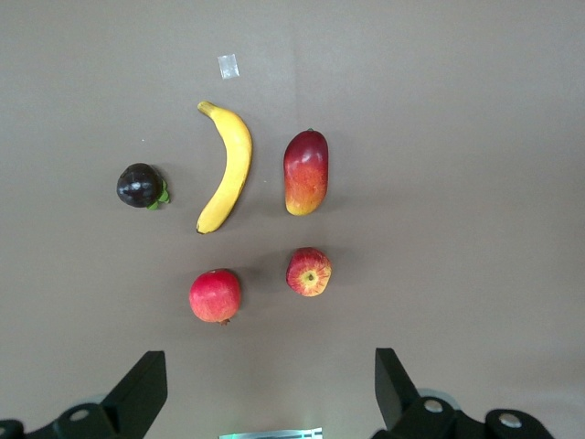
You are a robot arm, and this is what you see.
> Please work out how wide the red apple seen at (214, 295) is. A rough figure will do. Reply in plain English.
Somewhere near 7 cm.
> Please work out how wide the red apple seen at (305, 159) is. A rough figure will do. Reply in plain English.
Something like 6 cm.
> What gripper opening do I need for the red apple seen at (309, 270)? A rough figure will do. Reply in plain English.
I'd estimate 6 cm.
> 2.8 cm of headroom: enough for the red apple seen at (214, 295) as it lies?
No.
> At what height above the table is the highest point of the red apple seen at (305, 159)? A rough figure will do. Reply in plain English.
It reaches 6 cm.
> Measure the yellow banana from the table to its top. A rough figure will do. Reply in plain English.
It's 3 cm tall.
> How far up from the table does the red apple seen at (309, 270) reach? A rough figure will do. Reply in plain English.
It's 6 cm tall.
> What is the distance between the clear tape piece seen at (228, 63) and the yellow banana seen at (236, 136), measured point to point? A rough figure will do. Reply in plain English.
The distance is about 10 cm.
